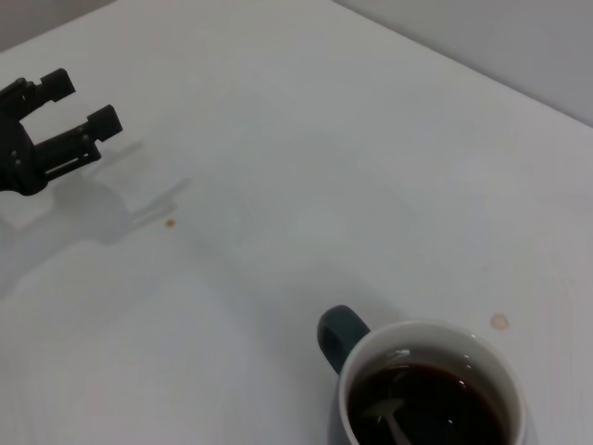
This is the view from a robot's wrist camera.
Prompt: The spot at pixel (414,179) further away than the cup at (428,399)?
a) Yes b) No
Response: a

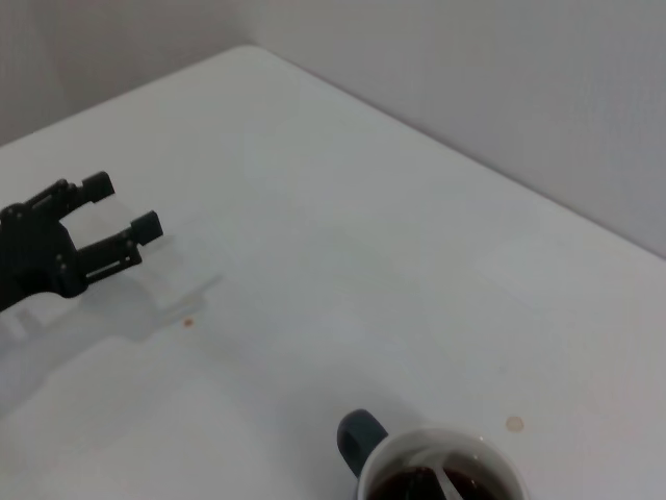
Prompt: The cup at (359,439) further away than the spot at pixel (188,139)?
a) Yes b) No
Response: b

